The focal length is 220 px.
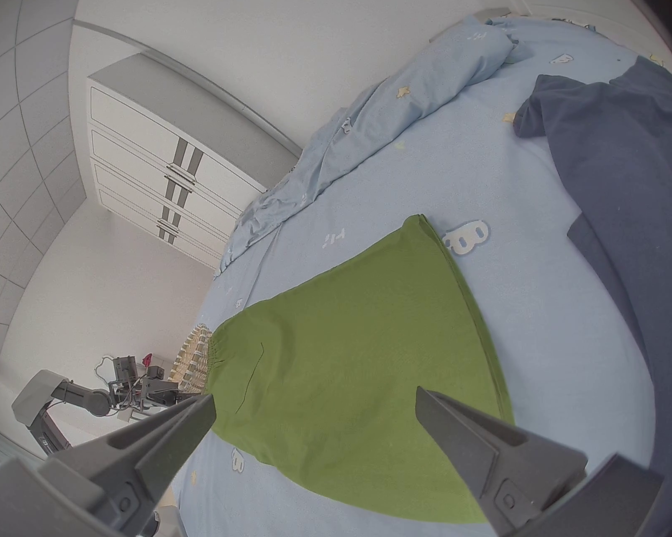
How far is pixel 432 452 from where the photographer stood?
0.103 m

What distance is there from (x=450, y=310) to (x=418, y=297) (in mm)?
33

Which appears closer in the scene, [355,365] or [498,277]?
[498,277]

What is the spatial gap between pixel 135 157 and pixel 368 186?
5.872 ft

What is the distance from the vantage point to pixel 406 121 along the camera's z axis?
411mm

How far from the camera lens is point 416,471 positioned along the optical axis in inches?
3.92

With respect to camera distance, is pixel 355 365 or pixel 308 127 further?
pixel 308 127

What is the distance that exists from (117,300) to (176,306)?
83.3 centimetres

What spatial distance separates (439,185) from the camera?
10.50 inches

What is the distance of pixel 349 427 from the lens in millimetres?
152

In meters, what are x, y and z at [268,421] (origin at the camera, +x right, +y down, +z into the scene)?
(-0.073, 0.173, 0.201)

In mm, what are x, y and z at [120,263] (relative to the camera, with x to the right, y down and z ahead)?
(-2599, -129, 1880)

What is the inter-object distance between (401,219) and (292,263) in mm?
263

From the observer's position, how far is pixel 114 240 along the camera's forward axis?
1.802 m

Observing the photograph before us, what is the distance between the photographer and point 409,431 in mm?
122

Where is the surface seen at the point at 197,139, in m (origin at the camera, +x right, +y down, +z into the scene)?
(-0.792, -0.793, 1.034)

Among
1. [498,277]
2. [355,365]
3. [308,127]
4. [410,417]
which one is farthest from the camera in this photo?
[308,127]

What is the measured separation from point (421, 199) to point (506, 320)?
19.1 cm

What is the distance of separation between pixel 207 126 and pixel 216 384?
1.480 metres

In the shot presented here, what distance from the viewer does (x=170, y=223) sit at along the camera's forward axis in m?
1.719

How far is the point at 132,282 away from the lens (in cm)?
199.4

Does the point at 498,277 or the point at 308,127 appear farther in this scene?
the point at 308,127

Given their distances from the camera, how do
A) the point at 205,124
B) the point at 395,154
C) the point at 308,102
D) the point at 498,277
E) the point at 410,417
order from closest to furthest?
1. the point at 410,417
2. the point at 498,277
3. the point at 395,154
4. the point at 205,124
5. the point at 308,102
